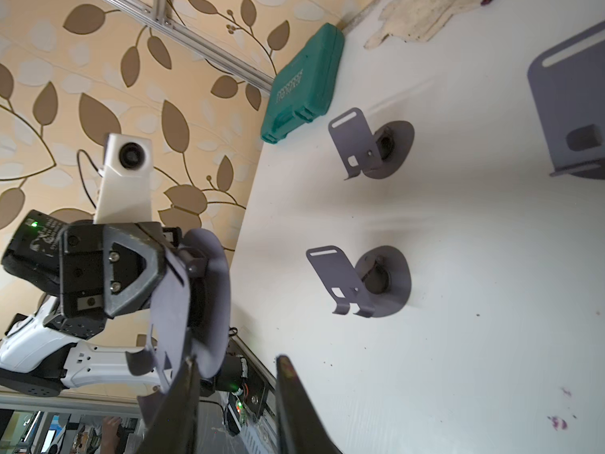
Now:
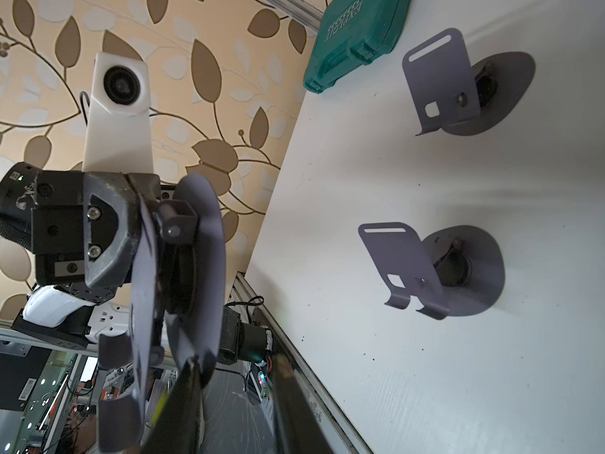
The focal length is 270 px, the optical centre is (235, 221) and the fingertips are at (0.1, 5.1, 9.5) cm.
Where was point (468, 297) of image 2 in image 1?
[389, 300]
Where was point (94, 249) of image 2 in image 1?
[115, 285]
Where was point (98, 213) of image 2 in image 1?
[118, 257]
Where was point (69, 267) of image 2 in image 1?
[89, 301]
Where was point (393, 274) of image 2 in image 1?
[335, 287]
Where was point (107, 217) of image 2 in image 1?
[126, 259]
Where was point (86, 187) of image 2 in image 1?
[106, 236]
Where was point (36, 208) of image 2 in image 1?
[65, 255]
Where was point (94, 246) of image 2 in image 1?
[116, 282]
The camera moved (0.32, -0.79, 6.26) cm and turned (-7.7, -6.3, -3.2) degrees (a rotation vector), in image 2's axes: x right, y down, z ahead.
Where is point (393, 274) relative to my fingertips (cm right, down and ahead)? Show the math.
Match in image 1: (335, 287)
Lens distortion: small
With the camera's turn undone = (335, 287) rotated by (7.7, 6.3, 3.2) degrees = (364, 258)
Parallax in x = 364 - 393 = -29 px
Pixels from centre = 364 - 235 = 129 px
Depth = (focal length × move right - pixels from centre × move ahead) / parallax = (270 × 0.32 - 129 × 6.26) / (-29) = (86.4 - 807.54) / (-29) = -721.14 / (-29) = 24.9 cm
Right of the camera ≈ 14.6 cm
Down from the camera ≈ 4.6 cm
From the fingertips = (right, down, depth) - fingertips = (14.6, 4.6, 24.9) - (0.1, 5.1, 9.5) = (14.5, -0.5, 15.4) cm
Between the fingers? no
